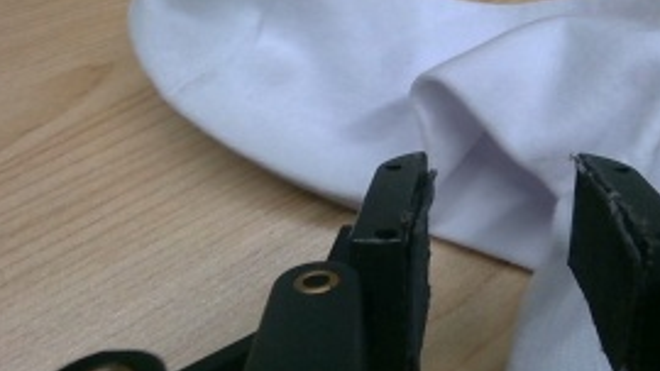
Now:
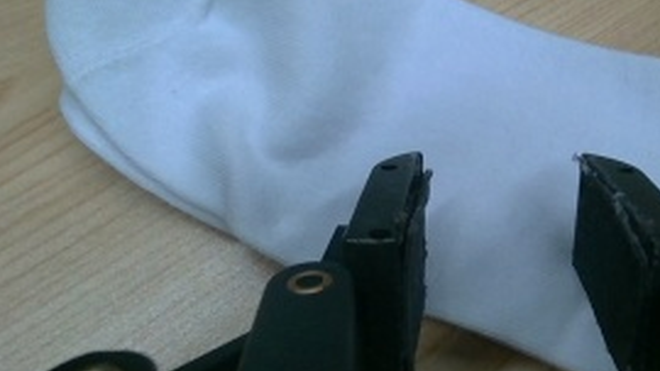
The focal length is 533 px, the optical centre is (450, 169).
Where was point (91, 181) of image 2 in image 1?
[181, 152]
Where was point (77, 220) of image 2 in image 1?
[170, 182]
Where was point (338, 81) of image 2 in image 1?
[390, 85]
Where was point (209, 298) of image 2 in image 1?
[281, 251]
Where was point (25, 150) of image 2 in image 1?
[125, 122]
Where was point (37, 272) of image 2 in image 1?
[139, 221]
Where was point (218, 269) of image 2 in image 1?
[288, 229]
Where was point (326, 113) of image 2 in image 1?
[380, 110]
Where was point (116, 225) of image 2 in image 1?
[202, 188]
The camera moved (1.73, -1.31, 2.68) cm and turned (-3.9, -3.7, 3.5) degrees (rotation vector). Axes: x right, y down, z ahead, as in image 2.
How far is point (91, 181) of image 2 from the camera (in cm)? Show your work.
Match in image 1: (181, 152)
Lens distortion: small
Corrected for the turn = (181, 152) rotated by (3.9, 3.7, -3.5) degrees = (220, 132)
Shift in x = 220 - 91 = 129 px
Pixels from centre = 220 - 450 = -230 px
Depth = (focal length · move right - pixels from centre · move ahead) / shift = (533 · 1.73 - (-230) · 2.68) / 129 = (922.09 - (-616.4)) / 129 = 1538.49 / 129 = 11.9 cm
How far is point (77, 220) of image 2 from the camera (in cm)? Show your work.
Match in image 1: (170, 182)
Lens distortion: small
Corrected for the turn = (170, 182) rotated by (3.9, 3.7, -3.5) degrees = (213, 161)
Shift in x = 213 - 77 = 136 px
Pixels from centre = 213 - 450 = -237 px
Depth = (focal length · move right - pixels from centre · move ahead) / shift = (533 · 1.73 - (-237) · 2.68) / 136 = (922.09 - (-635.16)) / 136 = 1557.25 / 136 = 11.5 cm
